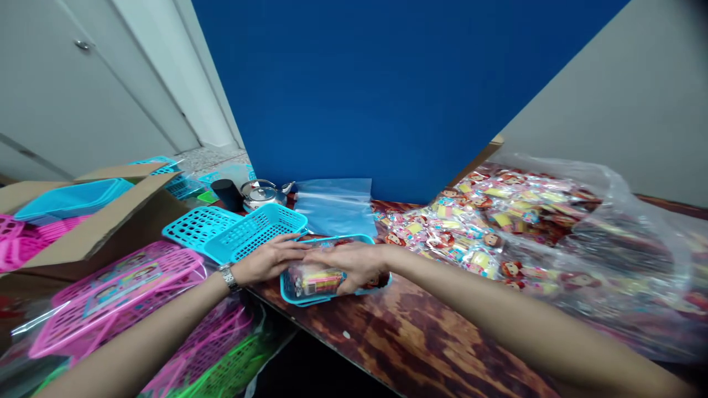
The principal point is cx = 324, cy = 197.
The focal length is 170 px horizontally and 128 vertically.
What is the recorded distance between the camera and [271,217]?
1.616 ft

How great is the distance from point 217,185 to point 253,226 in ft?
0.586

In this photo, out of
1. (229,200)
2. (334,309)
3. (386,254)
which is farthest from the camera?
(229,200)

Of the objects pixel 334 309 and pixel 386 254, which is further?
pixel 334 309

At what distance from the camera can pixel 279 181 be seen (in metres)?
0.556

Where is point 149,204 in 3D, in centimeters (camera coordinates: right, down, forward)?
(-68.2, 3.4, 67.9)

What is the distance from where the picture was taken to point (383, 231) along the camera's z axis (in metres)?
0.520

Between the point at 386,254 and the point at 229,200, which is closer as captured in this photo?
the point at 386,254

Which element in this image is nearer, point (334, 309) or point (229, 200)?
point (334, 309)

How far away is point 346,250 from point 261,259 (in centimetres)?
13.3

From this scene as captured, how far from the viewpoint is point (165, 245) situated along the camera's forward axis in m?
0.463

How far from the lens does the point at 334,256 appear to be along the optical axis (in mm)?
269

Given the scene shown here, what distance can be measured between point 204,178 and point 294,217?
1.506 ft

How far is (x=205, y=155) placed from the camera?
1.904m

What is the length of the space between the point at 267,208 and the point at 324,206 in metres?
0.190

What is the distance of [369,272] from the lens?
0.241 meters

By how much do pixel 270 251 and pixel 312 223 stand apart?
254 millimetres

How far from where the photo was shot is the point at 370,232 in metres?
0.510

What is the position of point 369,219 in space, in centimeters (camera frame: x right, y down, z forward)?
(14.2, 9.3, 54.6)

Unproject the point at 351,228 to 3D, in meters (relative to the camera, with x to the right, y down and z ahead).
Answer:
(0.080, 0.123, 0.517)

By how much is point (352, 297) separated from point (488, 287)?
0.275 m

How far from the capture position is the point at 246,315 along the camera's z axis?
0.421 meters

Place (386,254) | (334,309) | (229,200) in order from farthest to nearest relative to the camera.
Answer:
(229,200) > (334,309) > (386,254)
